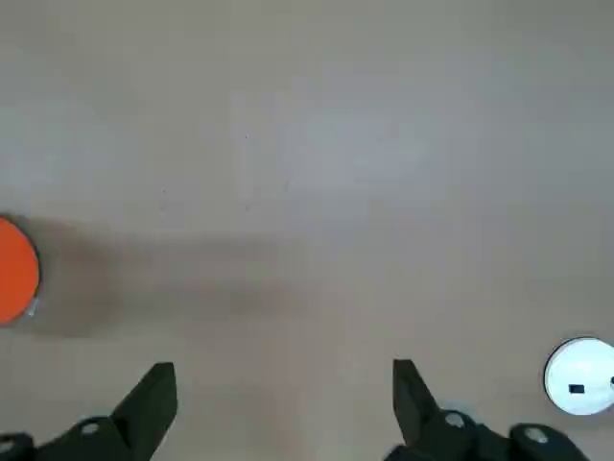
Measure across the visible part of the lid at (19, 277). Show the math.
Real size ≈ 13.2 cm
Edge pixels: (19, 230), (19, 314)
Size in the image = 314 − 230 = 84 px
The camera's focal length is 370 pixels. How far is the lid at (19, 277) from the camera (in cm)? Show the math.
Depth = focal length × real size / size in the image = 370 × 13.2 / 84 = 58.1 cm
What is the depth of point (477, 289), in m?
0.622
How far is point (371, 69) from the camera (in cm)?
57.4
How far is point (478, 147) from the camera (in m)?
0.594
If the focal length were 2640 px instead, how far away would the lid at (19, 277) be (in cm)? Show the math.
Depth = focal length × real size / size in the image = 2640 × 13.2 / 84 = 414.9 cm
